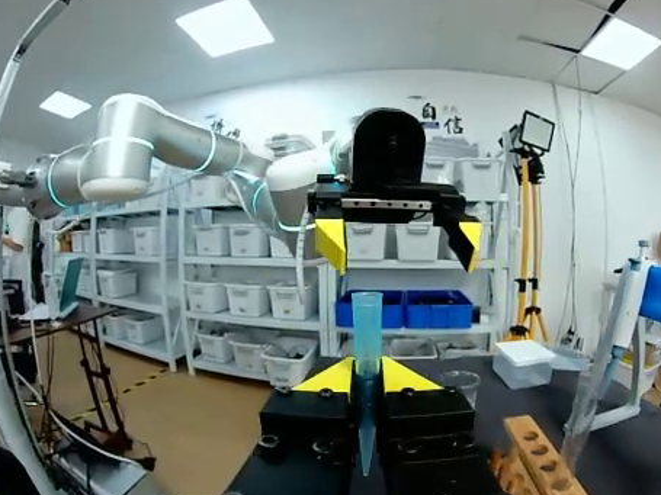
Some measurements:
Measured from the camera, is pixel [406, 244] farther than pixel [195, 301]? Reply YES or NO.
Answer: NO
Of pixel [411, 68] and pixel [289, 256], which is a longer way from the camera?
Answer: pixel [411, 68]
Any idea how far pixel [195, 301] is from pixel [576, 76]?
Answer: approximately 384cm
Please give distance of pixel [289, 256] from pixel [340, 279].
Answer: approximately 49cm
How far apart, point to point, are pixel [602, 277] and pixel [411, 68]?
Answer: approximately 262cm
